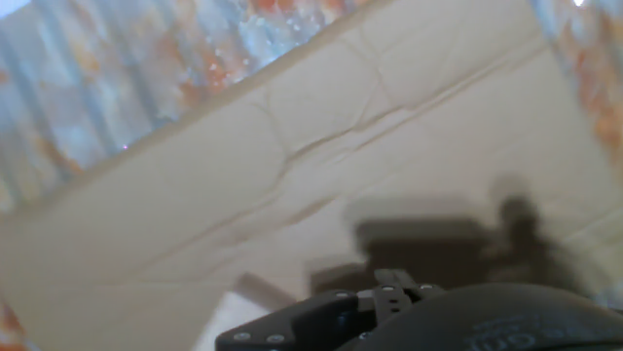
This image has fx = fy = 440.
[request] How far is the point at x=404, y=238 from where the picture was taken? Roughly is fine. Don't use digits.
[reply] Thirty-six centimetres.
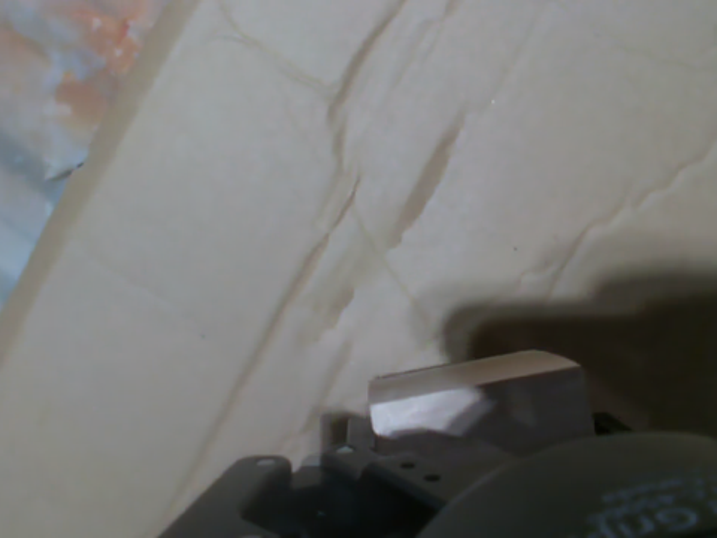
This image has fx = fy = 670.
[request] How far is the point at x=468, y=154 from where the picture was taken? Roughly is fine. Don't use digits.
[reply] Twenty-six centimetres.
